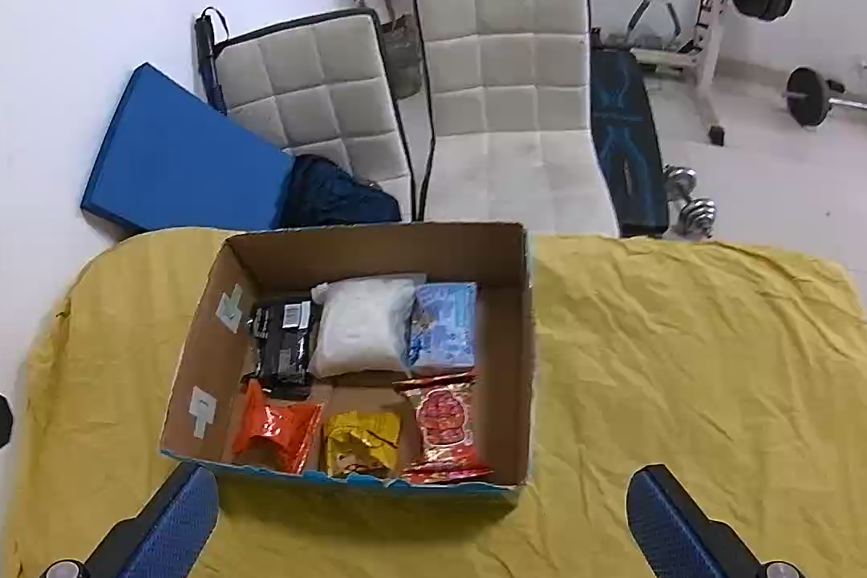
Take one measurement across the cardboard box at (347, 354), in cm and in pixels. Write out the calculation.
Physical size: about 26.2 cm
Opposite edges: (346, 486), (348, 227)
Size in pixels = sqrt((348 - 346)^2 + (486 - 227)^2) = 259 px
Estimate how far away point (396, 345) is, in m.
0.488
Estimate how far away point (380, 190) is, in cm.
109.4
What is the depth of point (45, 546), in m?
0.470
